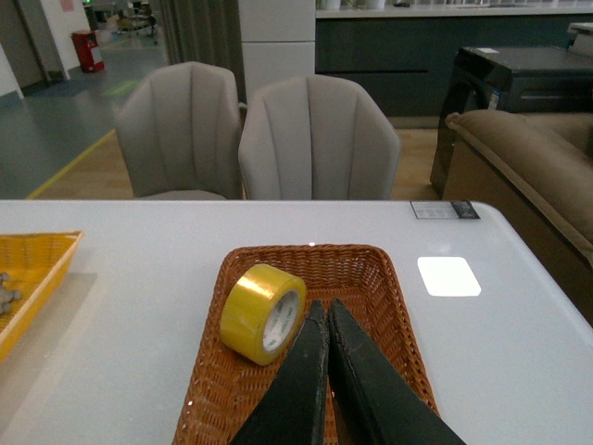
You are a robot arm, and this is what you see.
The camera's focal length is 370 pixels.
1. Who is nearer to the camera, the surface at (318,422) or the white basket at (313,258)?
No white basket in view
2. Could you work out the distance between the surface at (299,191) and the basket at (374,277)? [centimeters] Roughly is fine. Digits only.
67
